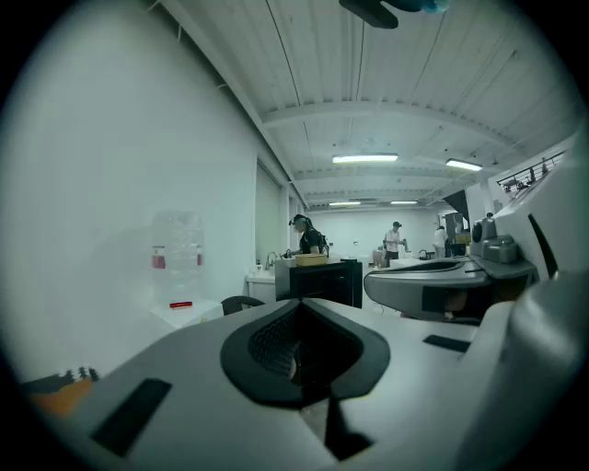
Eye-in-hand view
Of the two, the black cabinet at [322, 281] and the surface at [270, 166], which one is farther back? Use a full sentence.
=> Looking at the black cabinet at [322, 281] and the surface at [270, 166], the one further back is the surface at [270, 166].
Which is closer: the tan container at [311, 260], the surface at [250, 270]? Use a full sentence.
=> In this photo, of the tan container at [311, 260] and the surface at [250, 270], the one closer to the camera is the tan container at [311, 260].
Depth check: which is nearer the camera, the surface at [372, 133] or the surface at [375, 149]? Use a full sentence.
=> In the comparison between the surface at [372, 133] and the surface at [375, 149], the closer to the camera is the surface at [372, 133].
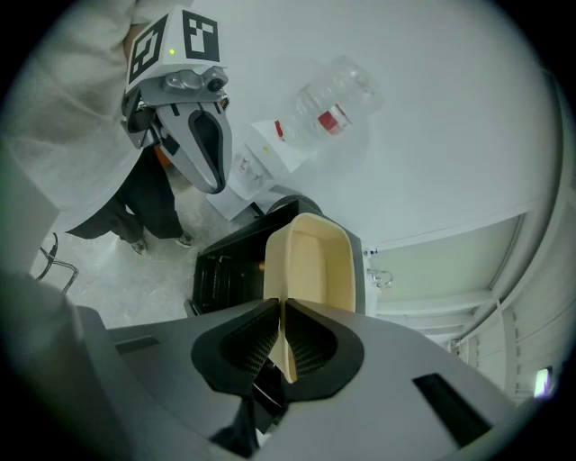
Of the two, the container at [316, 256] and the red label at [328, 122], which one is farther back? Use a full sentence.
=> Looking at the container at [316, 256] and the red label at [328, 122], the one further back is the red label.
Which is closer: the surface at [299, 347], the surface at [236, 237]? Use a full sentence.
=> In this photo, of the surface at [299, 347] and the surface at [236, 237], the one closer to the camera is the surface at [299, 347].
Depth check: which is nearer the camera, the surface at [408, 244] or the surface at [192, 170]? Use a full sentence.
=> In the comparison between the surface at [408, 244] and the surface at [192, 170], the closer to the camera is the surface at [192, 170].
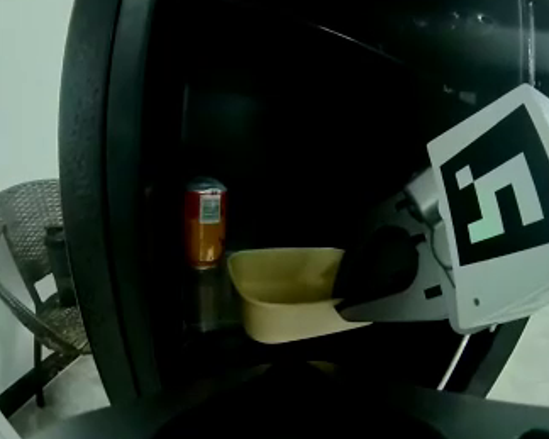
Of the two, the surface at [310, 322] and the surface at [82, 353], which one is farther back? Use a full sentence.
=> Looking at the surface at [310, 322] and the surface at [82, 353], the one further back is the surface at [82, 353].
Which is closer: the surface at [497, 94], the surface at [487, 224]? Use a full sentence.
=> In this photo, of the surface at [497, 94] and the surface at [487, 224], the one closer to the camera is the surface at [487, 224].
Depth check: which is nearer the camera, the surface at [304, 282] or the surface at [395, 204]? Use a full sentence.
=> In the comparison between the surface at [304, 282] and the surface at [395, 204], the closer to the camera is the surface at [395, 204].
